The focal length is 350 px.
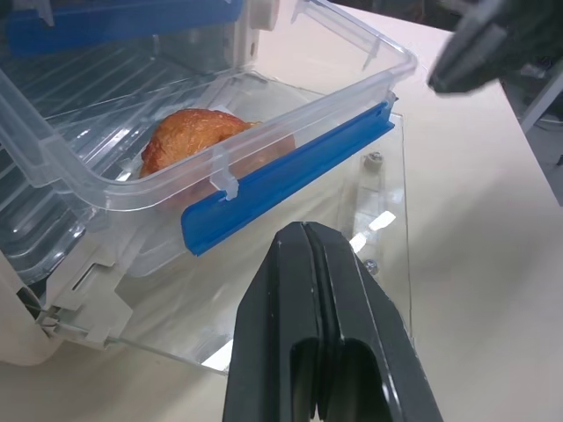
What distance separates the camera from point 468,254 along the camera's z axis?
23.1cm

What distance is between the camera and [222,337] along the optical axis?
17.4 cm

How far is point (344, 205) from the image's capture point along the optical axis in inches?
9.77

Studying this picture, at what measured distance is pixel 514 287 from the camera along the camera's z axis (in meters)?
0.22

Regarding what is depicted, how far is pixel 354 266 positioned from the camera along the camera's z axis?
7.2cm

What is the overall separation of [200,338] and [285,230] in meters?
0.11

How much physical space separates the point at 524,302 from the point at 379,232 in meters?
0.10

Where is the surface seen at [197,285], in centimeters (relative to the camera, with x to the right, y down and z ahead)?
(-4.6, 4.0, 19.1)

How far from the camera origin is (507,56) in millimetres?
145

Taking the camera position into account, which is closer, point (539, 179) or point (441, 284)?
point (441, 284)

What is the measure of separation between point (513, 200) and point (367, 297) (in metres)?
0.27

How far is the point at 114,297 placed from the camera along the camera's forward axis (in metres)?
0.15

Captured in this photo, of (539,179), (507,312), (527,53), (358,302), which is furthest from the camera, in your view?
(539,179)

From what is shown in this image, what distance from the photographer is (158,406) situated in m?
0.15

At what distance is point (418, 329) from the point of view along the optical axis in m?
0.19

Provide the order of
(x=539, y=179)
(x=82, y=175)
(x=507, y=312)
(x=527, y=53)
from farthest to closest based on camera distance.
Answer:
1. (x=539, y=179)
2. (x=507, y=312)
3. (x=527, y=53)
4. (x=82, y=175)

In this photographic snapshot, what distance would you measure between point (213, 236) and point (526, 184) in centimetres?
28.4

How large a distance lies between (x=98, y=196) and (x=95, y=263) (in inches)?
2.12

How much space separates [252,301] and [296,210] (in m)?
0.17

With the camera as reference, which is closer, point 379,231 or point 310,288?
point 310,288

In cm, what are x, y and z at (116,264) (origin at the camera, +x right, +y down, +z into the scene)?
(-7.0, 2.2, 14.6)

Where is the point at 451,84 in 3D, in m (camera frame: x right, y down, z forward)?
(0.080, -0.060, 0.161)

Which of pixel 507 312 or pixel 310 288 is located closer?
pixel 310 288
